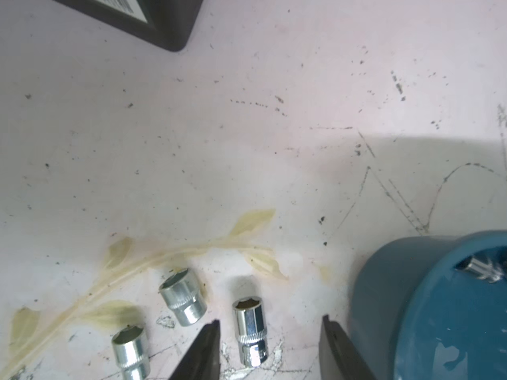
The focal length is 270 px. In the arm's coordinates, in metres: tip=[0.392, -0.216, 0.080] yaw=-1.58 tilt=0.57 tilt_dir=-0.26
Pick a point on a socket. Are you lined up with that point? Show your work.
Socket: pixel (250, 337)
Where the gripper would land: (253, 288)
Error right in the image ~ -0.003 m
Error up in the image ~ -0.020 m
Image right, in the arm's axes = (cos(yaw), sin(yaw)) = (cos(-1.58), sin(-1.58)) = (-0.009, -1.000)
Image up, in the arm's axes = (-sin(yaw), cos(yaw)) = (1.000, -0.009)
Move = error right * image right + error up * image up = -0.003 * (-0.009, -1.000) + (-0.020) * (1.000, -0.009) = (-0.020, 0.003) m
Goal = tip + move = (0.392, -0.216) + (-0.020, 0.003) = (0.372, -0.213) m
Distance to move = sqrt((-0.020)**2 + 0.003**2) = 0.02022 m
Lined up (within 0.02 m)? 0.02022 >= 0.02, so no
